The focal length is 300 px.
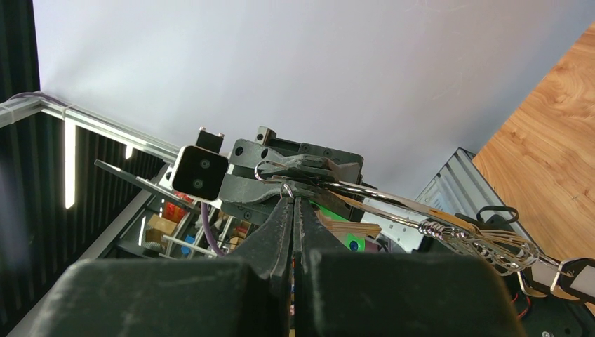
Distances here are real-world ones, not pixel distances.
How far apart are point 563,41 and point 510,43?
0.268 ft

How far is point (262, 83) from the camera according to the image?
636 millimetres

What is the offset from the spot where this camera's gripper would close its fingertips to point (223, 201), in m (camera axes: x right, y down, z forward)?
(-0.051, 0.009, 0.091)

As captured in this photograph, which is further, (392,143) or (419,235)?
(392,143)

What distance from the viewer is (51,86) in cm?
69.5

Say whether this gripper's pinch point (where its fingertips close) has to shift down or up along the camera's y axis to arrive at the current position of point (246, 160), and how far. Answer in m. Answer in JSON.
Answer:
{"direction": "up", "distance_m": 0.023}

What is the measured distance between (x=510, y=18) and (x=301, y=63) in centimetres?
37.5

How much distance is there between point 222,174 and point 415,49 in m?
0.475

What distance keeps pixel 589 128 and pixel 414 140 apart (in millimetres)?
294

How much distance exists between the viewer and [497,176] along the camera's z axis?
0.525 m

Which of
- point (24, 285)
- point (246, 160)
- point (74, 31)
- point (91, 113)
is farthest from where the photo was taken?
point (24, 285)

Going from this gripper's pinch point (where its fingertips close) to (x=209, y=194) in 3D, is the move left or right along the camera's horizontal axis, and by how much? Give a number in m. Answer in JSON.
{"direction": "left", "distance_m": 0.068}

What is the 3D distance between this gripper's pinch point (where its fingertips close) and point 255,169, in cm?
7.9

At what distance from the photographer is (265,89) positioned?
64.3 cm

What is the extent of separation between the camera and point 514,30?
52.6cm

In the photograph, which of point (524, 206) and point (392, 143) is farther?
point (392, 143)

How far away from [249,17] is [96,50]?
34.4 cm

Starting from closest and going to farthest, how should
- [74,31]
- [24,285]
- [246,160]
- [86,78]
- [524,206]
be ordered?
[246,160] → [524,206] → [74,31] → [86,78] → [24,285]

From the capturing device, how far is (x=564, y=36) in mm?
519

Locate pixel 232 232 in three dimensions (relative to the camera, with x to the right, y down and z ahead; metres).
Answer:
(-0.854, 0.900, 4.156)

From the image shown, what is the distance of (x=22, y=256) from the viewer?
9.130 feet

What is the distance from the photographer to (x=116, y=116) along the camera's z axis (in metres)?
0.720

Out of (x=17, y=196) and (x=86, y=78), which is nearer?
(x=86, y=78)

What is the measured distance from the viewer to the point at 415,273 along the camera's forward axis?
0.032 meters

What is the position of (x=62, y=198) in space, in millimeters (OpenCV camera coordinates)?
(-2347, 318, 3007)

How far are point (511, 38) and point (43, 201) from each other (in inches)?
140.57

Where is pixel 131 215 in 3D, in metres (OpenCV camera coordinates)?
(-2.333, 0.703, 4.285)
